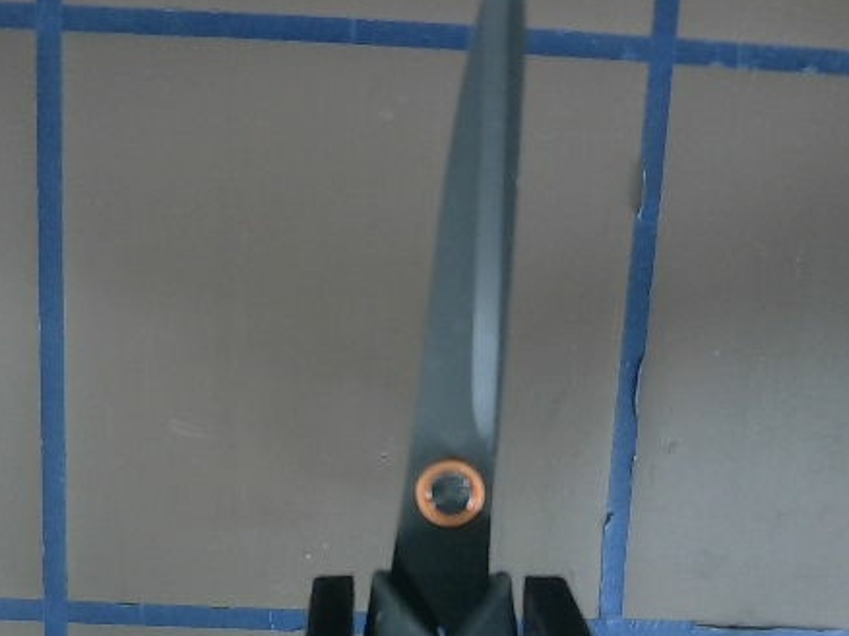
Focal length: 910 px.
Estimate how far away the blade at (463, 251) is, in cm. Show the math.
Physical size ≈ 9.5 cm
Edge pixels: (436, 628), (482, 3)
Size in pixels = √((482 − 436)² + (628 − 3)²) = 627 px
Distance from the camera = focal length × physical size ÷ size in pixels = 910 × 9.5 ÷ 627 = 13.8 cm
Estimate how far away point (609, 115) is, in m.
0.359
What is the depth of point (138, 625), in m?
0.389
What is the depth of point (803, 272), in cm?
37.1
